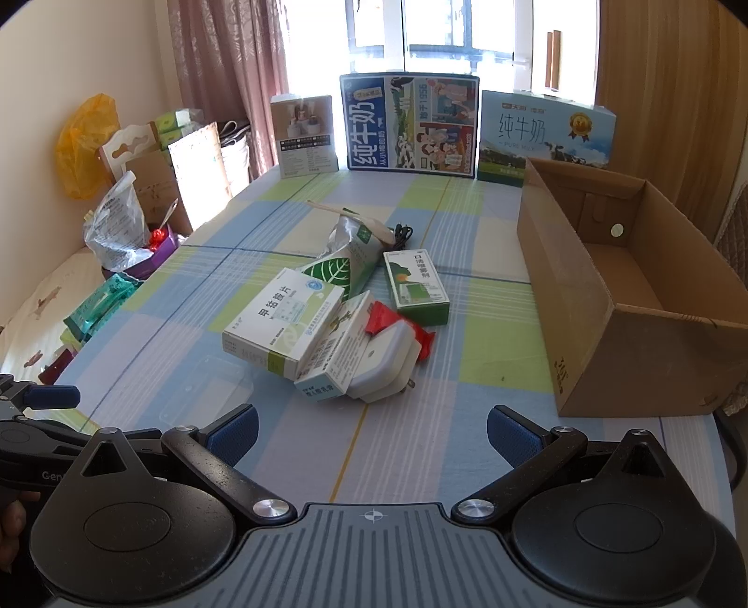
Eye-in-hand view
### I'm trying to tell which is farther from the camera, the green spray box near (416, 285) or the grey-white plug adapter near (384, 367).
The green spray box.

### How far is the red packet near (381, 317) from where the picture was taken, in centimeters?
Roughly 34.4 centimeters.

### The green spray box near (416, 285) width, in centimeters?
Roughly 5.9 centimeters.

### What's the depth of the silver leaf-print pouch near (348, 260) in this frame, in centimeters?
Roughly 41.0 centimeters.

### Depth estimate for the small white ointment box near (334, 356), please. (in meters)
Roughly 0.286 meters.

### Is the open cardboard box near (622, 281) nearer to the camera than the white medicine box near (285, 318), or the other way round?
The white medicine box.

